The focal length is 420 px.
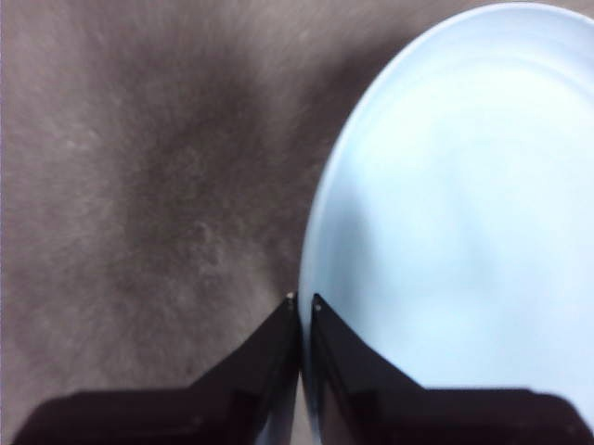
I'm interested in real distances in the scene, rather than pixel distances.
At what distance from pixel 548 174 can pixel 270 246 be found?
124 mm

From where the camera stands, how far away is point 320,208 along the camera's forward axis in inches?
5.14

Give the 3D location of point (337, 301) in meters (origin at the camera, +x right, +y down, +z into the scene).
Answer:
(0.012, 0.027, 0.146)

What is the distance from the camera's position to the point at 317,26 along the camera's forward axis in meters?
0.199

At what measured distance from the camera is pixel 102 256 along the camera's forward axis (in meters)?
0.177

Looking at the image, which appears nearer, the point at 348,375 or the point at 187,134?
the point at 348,375

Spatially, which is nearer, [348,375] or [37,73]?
[348,375]

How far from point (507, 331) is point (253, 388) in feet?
0.447

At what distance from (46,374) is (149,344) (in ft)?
0.135

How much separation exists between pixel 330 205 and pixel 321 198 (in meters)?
0.014

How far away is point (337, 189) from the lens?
0.482 ft

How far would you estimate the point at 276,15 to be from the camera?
198 millimetres

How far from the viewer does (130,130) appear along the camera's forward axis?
185 millimetres

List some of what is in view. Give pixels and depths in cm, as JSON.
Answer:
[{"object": "plate", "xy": [464, 233], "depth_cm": 17.2}]

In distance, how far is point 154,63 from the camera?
190mm

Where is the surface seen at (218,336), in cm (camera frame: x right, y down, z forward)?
(-3.6, 4.8, 17.7)

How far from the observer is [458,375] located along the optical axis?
16.7 cm
